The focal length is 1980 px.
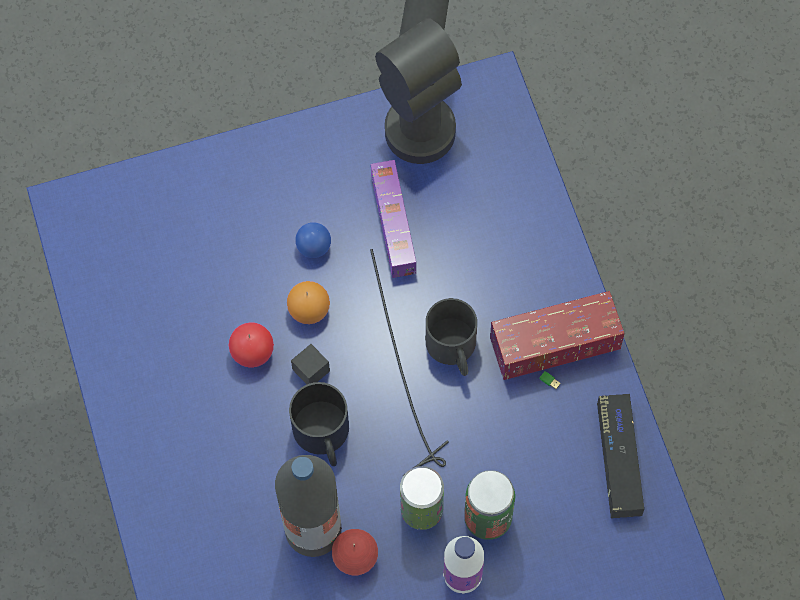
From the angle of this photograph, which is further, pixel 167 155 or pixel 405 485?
pixel 167 155

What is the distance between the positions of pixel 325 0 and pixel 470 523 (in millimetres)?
1682

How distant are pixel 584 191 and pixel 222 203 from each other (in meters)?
1.110

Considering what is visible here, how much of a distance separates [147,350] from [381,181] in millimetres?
470

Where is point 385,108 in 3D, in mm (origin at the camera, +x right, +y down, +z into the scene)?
(-25, -324, 3352)

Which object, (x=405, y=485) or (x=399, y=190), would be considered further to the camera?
(x=399, y=190)

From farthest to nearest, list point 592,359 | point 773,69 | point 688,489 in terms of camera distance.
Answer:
point 773,69
point 688,489
point 592,359

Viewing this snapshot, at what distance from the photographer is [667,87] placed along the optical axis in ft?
13.954

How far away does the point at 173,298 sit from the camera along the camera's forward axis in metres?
3.220

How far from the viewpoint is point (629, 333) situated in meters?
4.033

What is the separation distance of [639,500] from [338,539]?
46.6cm

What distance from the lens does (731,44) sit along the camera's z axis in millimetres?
4293

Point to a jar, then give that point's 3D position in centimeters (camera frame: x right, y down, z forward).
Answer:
(489, 505), at (13.3, 30.5, 294.0)

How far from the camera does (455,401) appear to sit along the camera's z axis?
3.146m

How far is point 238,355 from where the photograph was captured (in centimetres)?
312.6

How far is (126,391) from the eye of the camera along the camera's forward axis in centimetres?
315.8

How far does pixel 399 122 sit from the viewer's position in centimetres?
329.2

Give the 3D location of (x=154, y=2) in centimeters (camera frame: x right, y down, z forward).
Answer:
(-53.9, -65.3, 434.8)
